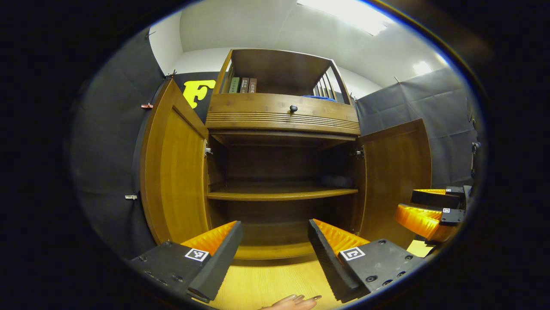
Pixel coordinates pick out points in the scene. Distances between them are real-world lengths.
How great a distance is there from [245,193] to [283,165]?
1.268ft

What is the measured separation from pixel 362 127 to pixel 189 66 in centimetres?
189.9

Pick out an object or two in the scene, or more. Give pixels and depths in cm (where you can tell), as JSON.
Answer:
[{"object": "double-door wooden shoe cabinet", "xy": [283, 172], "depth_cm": 78.9}, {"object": "small round dark drawer knob", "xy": [293, 108], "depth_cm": 42.6}, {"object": "pale wood-grain floor", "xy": [266, 284]}]

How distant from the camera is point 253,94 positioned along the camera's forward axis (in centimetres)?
43.7

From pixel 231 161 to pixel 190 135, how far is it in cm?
51.9

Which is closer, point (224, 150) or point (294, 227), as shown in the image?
point (224, 150)

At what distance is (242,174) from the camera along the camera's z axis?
77.2 cm

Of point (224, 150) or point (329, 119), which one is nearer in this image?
point (329, 119)

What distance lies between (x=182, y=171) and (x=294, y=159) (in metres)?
0.649

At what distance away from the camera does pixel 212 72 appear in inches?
34.97

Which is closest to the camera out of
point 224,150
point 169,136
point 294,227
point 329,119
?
point 169,136

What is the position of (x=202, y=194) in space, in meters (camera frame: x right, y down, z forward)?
(-0.199, 0.120, 0.340)

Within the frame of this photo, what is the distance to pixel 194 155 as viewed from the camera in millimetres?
297

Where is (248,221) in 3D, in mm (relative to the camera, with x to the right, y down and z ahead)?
(-149, 437, 738)

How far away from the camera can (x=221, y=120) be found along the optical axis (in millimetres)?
403

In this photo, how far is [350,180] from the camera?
0.512 m

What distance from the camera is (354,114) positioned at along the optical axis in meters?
0.475

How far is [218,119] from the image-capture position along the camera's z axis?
40.2cm
